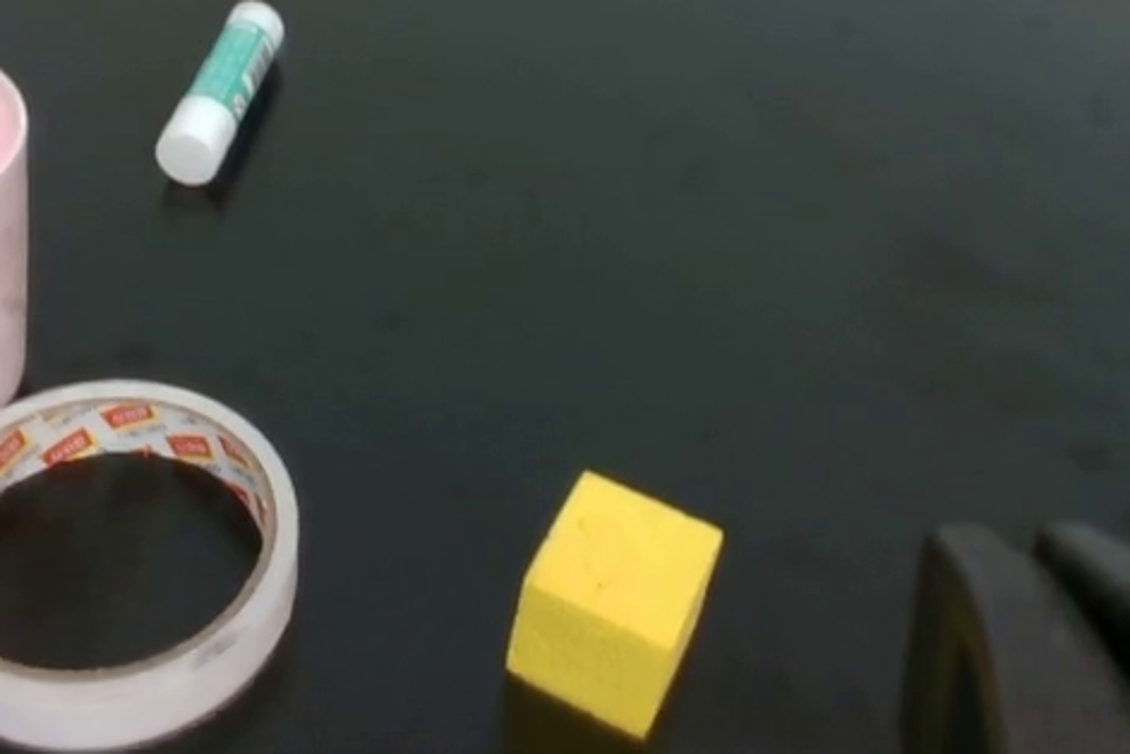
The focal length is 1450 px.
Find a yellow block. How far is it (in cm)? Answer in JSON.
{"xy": [615, 589], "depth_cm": 30.6}
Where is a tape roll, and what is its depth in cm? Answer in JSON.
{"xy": [128, 704], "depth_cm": 31.1}
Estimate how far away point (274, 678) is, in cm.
32.6
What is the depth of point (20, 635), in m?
0.331
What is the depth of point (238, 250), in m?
0.429
